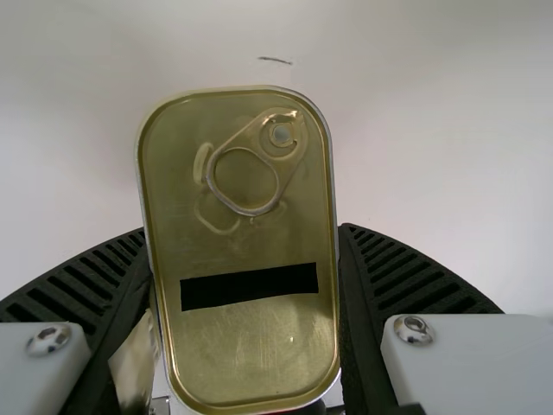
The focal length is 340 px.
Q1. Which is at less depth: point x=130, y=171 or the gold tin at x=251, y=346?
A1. the gold tin at x=251, y=346

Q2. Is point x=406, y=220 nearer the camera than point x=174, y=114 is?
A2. no

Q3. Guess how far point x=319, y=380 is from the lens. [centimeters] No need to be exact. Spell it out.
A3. eleven centimetres

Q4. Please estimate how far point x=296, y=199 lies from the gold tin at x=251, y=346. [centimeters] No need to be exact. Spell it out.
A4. five centimetres

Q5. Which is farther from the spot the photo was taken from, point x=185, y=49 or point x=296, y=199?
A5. point x=185, y=49

